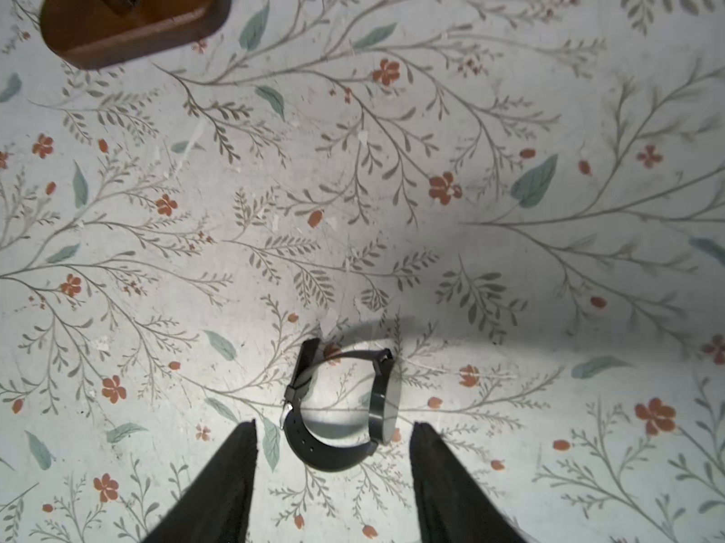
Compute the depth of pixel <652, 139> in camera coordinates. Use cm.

The depth of pixel <652, 139> is 18 cm.

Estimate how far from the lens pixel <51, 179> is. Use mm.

The estimated depth of pixel <51, 179> from the camera is 196 mm.

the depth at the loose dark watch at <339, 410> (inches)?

The camera sees the loose dark watch at <339, 410> at a depth of 7 in.

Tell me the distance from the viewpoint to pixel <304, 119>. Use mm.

Seen from the camera, pixel <304, 119> lies at a depth of 189 mm.

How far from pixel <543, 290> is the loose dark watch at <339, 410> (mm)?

The straight-line distance between the loose dark watch at <339, 410> and pixel <543, 290> is 137 mm.

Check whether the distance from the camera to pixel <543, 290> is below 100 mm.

no

